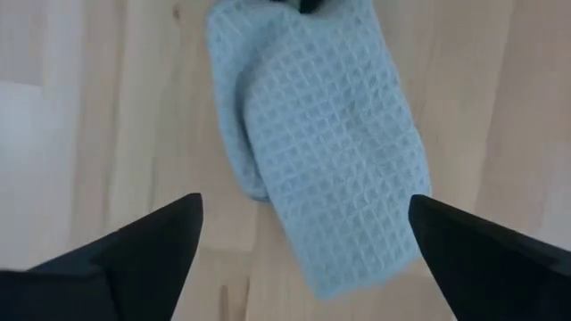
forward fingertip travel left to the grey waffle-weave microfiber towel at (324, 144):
6.6 centimeters
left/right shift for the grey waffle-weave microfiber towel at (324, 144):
1.2 centimeters right
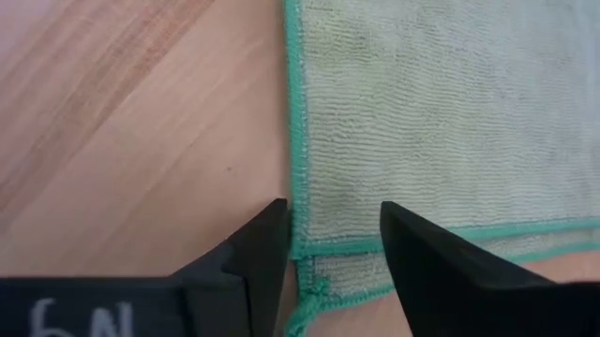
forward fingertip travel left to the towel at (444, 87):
5.6 centimeters
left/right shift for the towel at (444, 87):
6.1 centimeters right
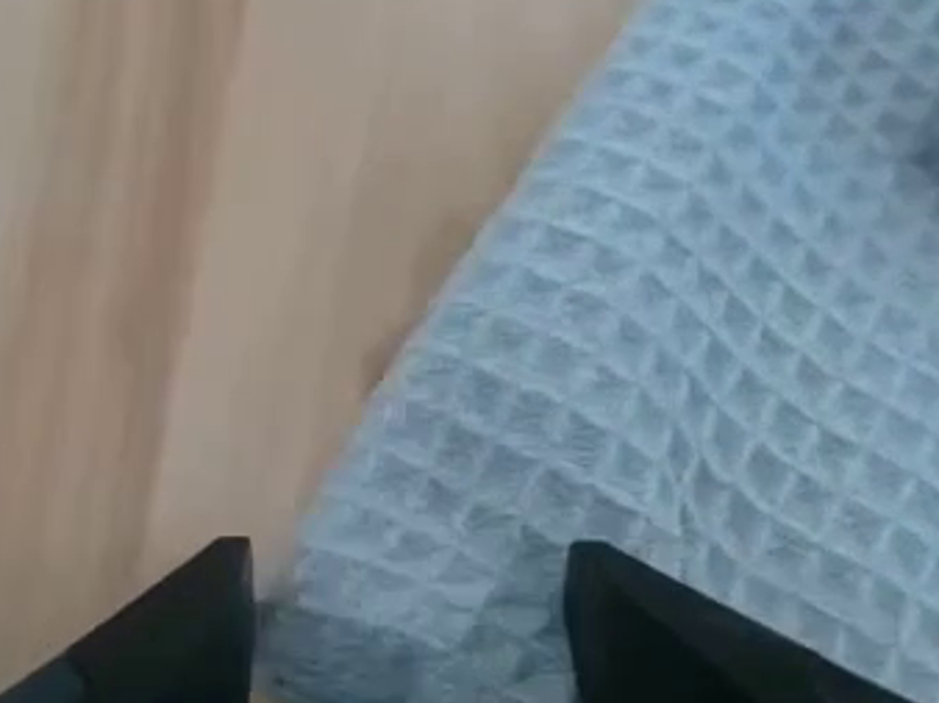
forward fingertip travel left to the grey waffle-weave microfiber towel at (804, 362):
2.8 centimeters
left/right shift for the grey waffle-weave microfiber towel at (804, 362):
5.6 centimeters right
